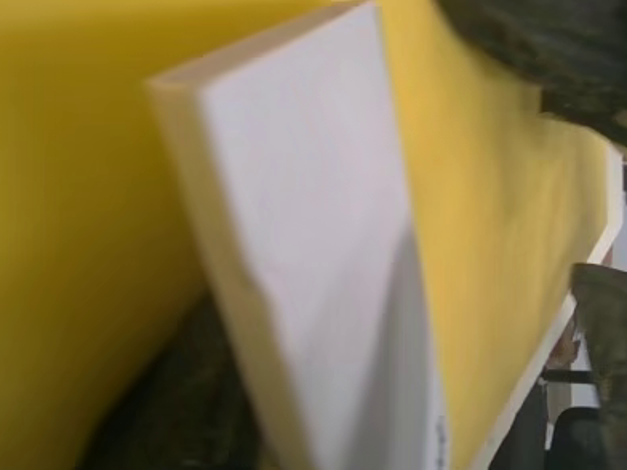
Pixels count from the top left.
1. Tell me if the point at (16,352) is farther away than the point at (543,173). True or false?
false
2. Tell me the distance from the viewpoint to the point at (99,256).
6.9 centimeters
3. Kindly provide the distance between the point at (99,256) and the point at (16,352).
1.2 centimeters
